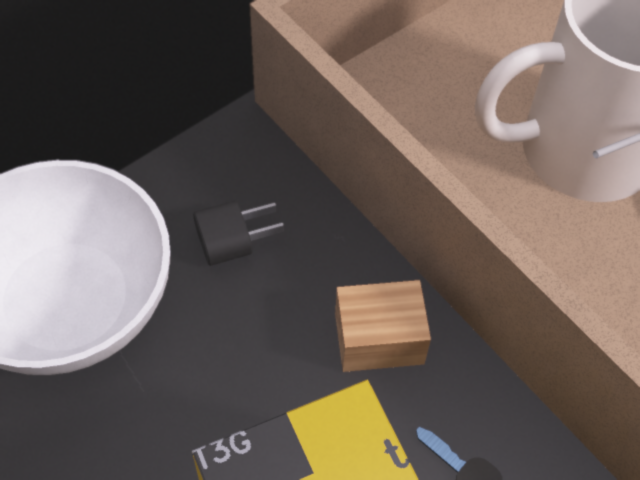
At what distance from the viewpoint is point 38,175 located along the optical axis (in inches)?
19.34

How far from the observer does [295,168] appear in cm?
54.0

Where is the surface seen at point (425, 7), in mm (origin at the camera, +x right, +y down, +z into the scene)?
(62, -136, 591)

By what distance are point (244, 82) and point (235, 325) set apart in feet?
1.765

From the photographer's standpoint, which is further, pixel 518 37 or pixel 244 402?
pixel 518 37

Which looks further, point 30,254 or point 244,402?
point 30,254

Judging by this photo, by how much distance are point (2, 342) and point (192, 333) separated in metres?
0.088

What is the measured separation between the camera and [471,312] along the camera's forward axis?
484 mm

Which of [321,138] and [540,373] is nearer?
[540,373]

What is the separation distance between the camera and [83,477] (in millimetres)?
449

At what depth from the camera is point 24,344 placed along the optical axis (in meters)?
0.477

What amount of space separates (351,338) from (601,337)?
112 millimetres

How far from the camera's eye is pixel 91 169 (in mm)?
488

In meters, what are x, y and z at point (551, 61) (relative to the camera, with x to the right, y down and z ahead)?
(0.108, -0.083, 0.470)

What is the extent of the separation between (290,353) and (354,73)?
0.579 ft

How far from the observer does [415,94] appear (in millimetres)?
565

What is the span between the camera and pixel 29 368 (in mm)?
434
